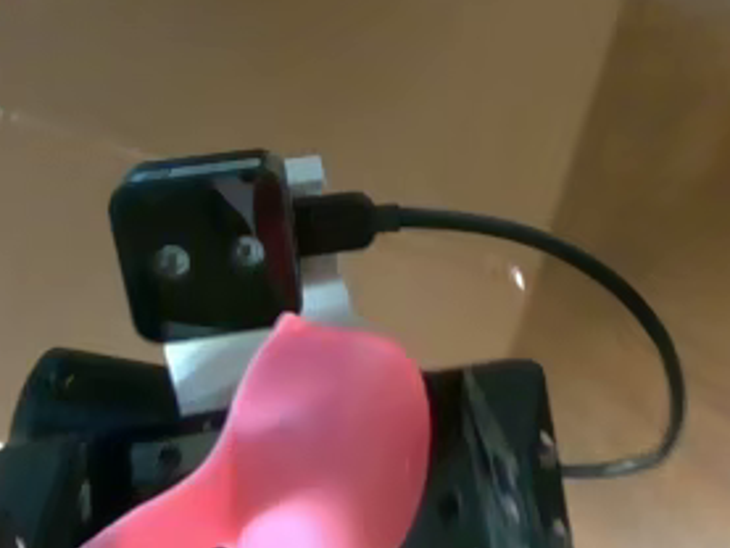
What's the 3D distance pixel (x=183, y=82) to pixel (x=162, y=204)? [meters]
Answer: 0.893
Determine whether pixel (x=299, y=96) is positioned at a distance of less than 0.6 m from the camera. Return a boolean.
Answer: False
Compute the depth of pixel (x=183, y=82) in camera coordinates. [meters]
Answer: 1.064
